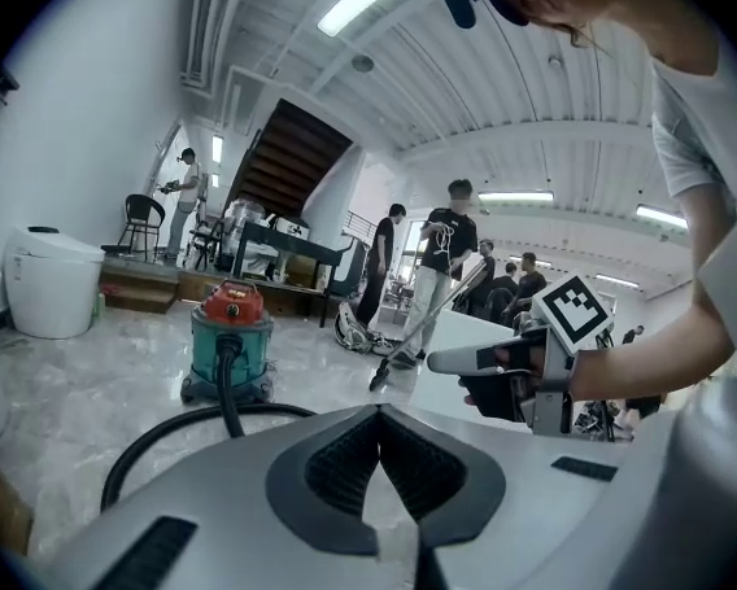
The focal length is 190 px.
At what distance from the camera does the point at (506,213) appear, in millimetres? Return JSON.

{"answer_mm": 3167}

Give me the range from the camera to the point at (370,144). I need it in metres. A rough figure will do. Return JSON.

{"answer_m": 2.57}

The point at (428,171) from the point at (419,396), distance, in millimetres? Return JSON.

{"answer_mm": 3664}

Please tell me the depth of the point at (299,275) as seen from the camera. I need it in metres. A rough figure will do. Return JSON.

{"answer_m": 2.45}

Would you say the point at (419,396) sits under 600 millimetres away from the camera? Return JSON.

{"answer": false}

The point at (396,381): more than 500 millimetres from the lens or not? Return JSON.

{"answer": true}

